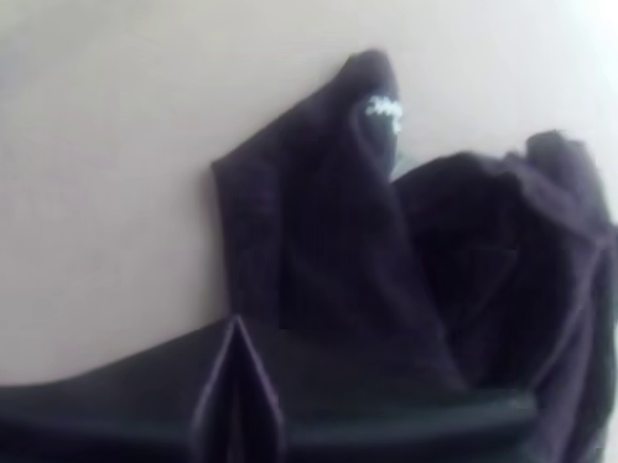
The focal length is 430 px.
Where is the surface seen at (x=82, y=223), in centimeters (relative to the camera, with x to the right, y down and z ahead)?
(-12.9, -0.4, 22.0)

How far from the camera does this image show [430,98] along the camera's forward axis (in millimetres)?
246

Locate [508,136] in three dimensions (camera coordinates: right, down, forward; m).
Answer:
(0.125, -0.056, 0.238)

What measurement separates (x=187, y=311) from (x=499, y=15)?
301 mm

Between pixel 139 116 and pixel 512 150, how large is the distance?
0.231 metres

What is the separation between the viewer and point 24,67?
0.261 m

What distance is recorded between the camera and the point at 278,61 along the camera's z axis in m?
0.255

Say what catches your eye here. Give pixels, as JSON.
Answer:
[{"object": "shirt", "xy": [338, 229]}]

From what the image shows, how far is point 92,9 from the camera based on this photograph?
27.9 cm

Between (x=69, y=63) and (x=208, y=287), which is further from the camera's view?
(x=69, y=63)

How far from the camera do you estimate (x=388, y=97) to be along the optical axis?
8.08 inches

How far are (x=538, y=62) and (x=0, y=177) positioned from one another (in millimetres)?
386

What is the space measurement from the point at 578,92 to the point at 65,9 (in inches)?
16.28

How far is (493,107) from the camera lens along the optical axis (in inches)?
9.65

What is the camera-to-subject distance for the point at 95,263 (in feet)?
0.697

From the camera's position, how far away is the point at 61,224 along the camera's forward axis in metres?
0.220

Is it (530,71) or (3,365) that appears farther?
(530,71)

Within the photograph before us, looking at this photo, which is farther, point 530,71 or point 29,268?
point 530,71
